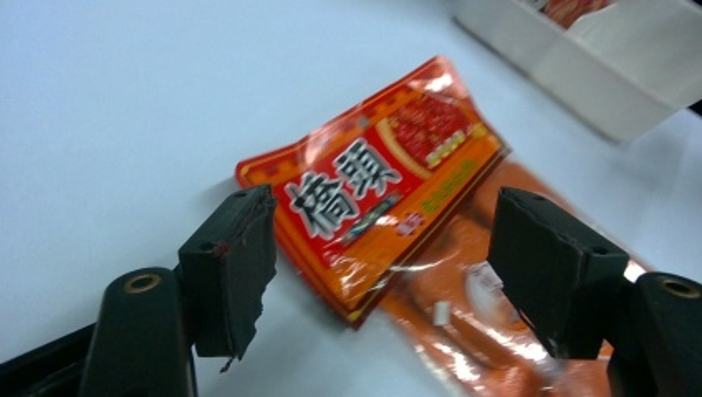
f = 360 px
the surface at x=187, y=224 camera range = 16 cm
spatial distance the surface at x=416, y=157 to the surface at x=260, y=48 = 13 cm
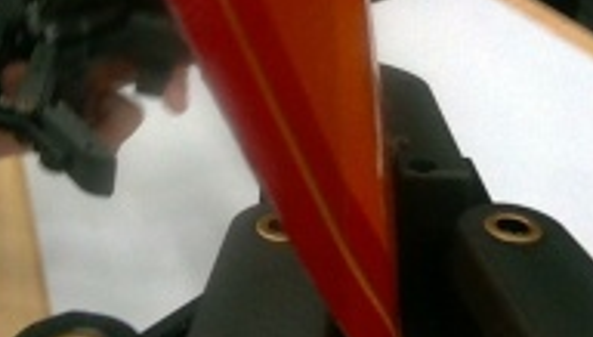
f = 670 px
the surface at x=504, y=10 camera range = 68 cm
spatial distance the surface at x=517, y=279 to the surface at x=106, y=279 = 45 cm
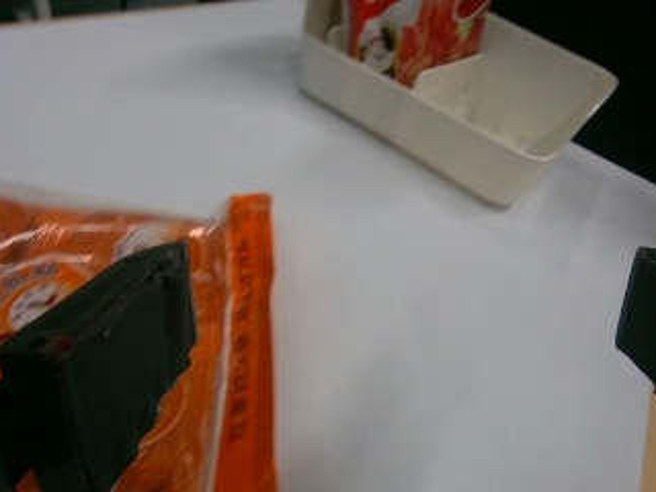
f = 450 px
the surface at x=540, y=279 camera range = 28 cm
spatial distance the surface at x=388, y=421 to the surface at x=152, y=152 = 21 cm
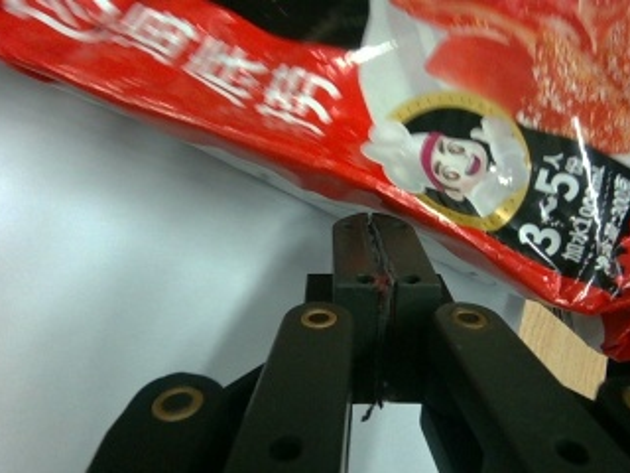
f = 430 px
the surface at x=597, y=160 camera range = 12 cm
spatial distance the surface at x=597, y=160 to the surface at x=530, y=46 = 4 cm
